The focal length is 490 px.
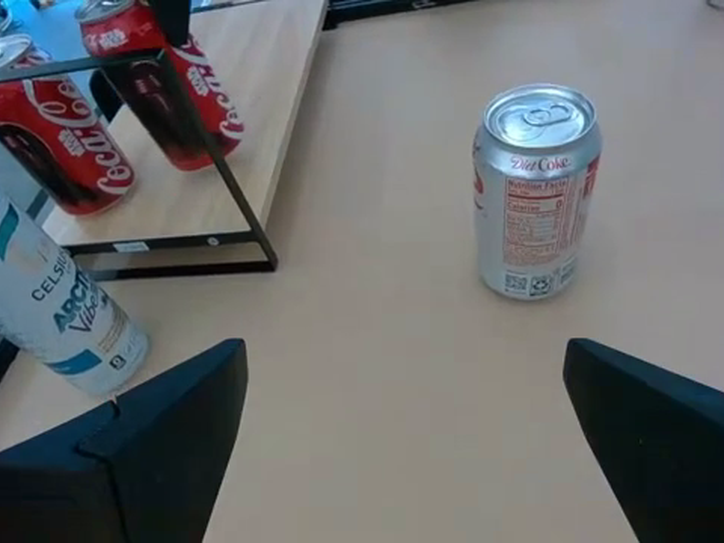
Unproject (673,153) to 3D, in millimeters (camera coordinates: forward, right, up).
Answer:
(382, 245, 93)

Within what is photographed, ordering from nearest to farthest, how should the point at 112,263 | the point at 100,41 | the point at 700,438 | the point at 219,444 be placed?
1. the point at 700,438
2. the point at 219,444
3. the point at 100,41
4. the point at 112,263

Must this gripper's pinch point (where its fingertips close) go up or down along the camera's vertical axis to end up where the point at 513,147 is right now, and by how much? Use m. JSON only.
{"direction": "up", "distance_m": 0.081}

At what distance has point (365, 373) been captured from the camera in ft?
1.017

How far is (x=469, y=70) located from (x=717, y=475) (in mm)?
508

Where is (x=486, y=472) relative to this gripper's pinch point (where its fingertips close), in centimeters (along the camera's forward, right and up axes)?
(14.7, 5.6, -8.7)

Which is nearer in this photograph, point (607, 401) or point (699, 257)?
point (607, 401)

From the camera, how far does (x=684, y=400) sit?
7.4 centimetres

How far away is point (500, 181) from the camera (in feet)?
0.828

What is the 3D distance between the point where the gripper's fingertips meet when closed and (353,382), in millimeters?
205

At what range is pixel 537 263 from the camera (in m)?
0.288

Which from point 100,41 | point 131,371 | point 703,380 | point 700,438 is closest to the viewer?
point 700,438

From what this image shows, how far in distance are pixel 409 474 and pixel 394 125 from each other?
1.076 ft

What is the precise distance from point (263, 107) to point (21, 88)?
193 mm

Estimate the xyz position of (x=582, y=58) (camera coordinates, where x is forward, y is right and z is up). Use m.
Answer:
(0.485, 0.220, 0.212)

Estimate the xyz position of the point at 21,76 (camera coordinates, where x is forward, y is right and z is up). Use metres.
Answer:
(0.264, -0.185, 0.106)

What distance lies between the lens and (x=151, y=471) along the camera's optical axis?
0.068 meters

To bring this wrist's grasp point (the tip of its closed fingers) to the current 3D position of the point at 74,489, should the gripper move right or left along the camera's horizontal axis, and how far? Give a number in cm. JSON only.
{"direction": "left", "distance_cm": 4.2}

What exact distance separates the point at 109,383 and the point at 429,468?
0.221 metres

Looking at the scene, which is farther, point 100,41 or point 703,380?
point 100,41

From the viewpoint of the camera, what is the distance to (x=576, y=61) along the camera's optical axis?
1.587 ft

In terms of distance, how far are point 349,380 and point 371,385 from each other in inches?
0.59

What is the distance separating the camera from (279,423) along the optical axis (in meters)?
0.299

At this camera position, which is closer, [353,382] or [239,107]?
[353,382]

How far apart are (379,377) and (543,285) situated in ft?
0.386

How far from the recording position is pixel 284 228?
1.355 feet

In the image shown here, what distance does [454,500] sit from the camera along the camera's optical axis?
25.1 cm
